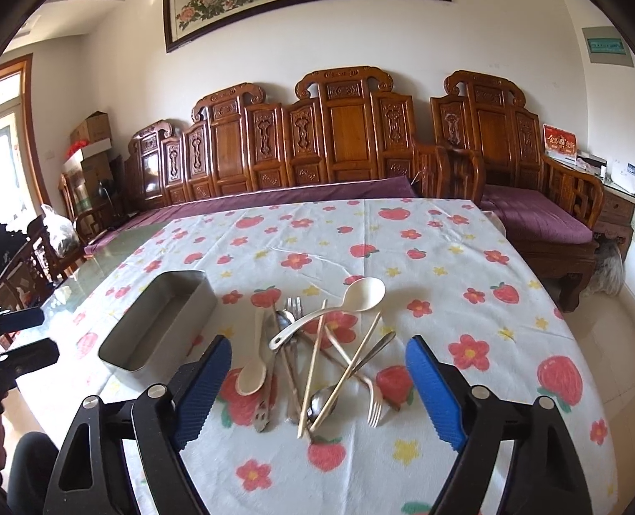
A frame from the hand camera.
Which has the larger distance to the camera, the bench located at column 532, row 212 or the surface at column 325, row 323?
The bench located at column 532, row 212 is more distant.
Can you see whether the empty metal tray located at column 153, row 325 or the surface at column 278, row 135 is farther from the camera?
The surface at column 278, row 135 sits farther back.
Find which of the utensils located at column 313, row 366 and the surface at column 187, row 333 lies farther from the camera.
That's the surface at column 187, row 333.
